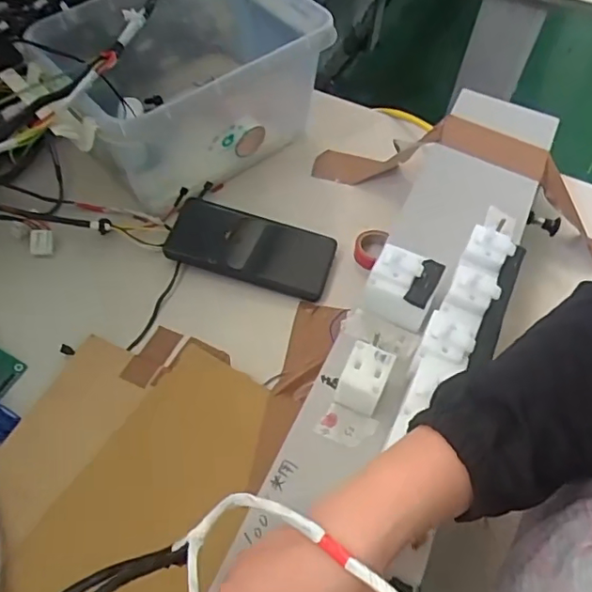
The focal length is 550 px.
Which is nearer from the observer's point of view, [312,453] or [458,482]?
[458,482]

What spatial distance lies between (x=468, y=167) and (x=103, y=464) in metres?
0.439

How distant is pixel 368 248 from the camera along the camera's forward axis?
0.589 meters

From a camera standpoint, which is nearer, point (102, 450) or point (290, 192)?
point (102, 450)

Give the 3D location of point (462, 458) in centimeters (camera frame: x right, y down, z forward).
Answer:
(8.3, 8.0, 27.1)

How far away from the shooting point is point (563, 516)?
33.3 centimetres

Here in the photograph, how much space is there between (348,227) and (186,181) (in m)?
0.181

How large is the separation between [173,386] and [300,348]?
0.123 meters

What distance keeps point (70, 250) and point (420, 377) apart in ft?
1.278

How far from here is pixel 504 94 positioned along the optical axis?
109.9 cm

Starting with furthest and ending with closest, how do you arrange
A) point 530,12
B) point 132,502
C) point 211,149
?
point 530,12 > point 211,149 > point 132,502

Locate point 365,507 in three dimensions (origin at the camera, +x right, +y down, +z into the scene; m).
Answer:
(0.034, 0.103, 0.265)

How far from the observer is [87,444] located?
452mm

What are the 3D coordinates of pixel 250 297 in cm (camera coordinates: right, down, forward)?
(-4.6, 0.1, 54.6)

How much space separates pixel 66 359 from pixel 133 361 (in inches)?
2.50

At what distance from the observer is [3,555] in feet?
1.314

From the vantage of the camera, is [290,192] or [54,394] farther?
[290,192]

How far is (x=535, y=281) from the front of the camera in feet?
1.915

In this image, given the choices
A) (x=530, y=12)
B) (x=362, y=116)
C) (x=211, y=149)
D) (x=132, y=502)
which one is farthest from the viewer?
(x=530, y=12)

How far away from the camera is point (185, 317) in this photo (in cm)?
53.1

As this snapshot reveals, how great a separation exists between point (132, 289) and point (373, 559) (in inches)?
15.58

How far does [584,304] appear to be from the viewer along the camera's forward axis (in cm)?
31.7

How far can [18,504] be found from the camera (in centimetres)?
42.3
